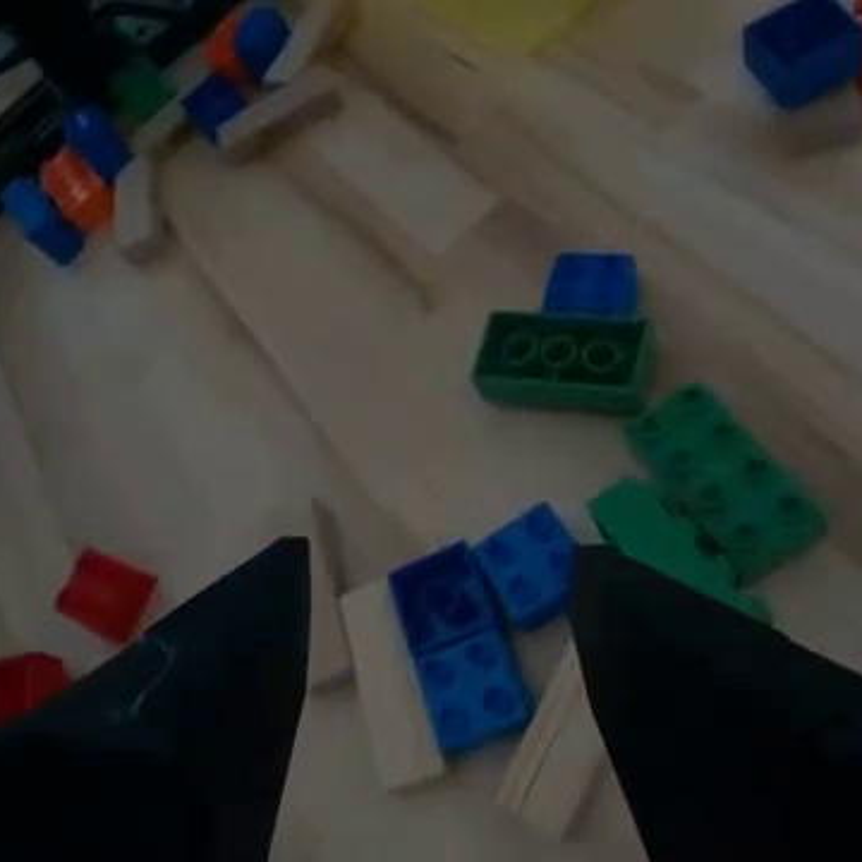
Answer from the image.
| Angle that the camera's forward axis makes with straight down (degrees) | 33 |
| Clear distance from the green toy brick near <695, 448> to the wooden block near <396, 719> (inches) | 4 |
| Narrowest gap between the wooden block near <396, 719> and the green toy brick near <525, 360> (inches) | 3 |
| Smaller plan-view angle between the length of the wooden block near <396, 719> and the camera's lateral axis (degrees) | 72 |
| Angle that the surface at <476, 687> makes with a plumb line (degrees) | 87 |
